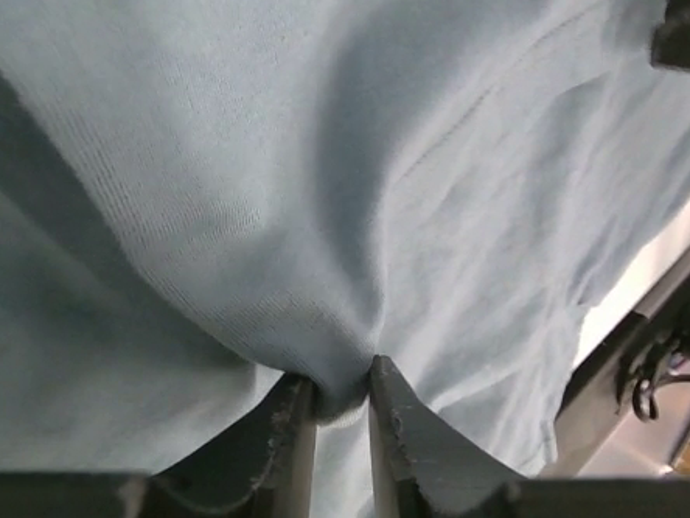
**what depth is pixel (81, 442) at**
Approx. 12.3 cm.

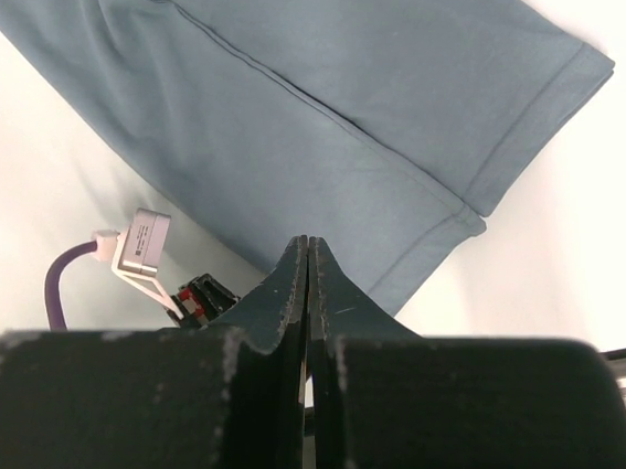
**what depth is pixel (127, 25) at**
Approx. 30.3 cm.

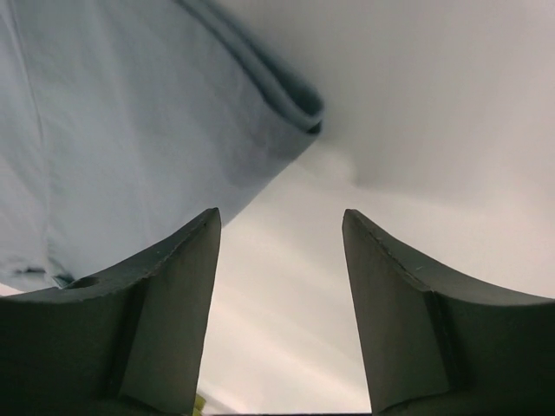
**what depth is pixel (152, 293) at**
Approx. 7.2 cm.

